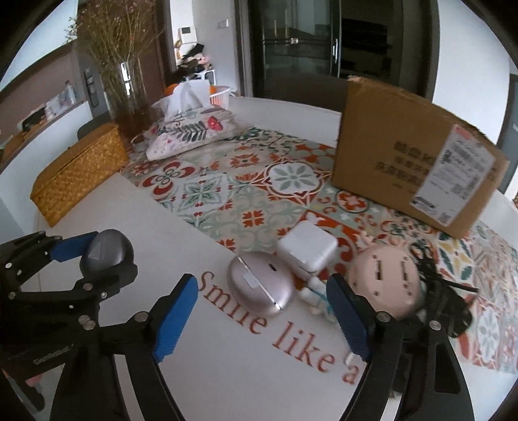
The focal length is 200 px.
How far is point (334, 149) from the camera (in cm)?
35.5
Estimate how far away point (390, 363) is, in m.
0.044
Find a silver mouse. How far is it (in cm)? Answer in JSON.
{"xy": [261, 282], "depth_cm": 15.0}
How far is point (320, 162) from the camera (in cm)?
31.8
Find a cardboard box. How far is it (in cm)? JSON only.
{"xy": [394, 135], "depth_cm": 17.1}
